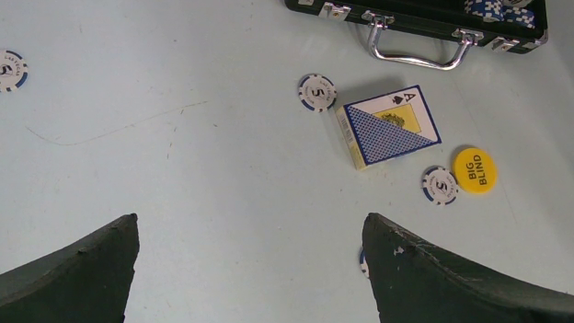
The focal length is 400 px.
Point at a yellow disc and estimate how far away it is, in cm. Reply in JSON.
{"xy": [476, 170], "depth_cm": 42.0}
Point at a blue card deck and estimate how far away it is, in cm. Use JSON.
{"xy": [388, 128], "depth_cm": 39.3}
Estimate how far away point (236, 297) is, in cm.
35.5
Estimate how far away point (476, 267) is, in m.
0.092
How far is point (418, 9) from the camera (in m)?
0.404
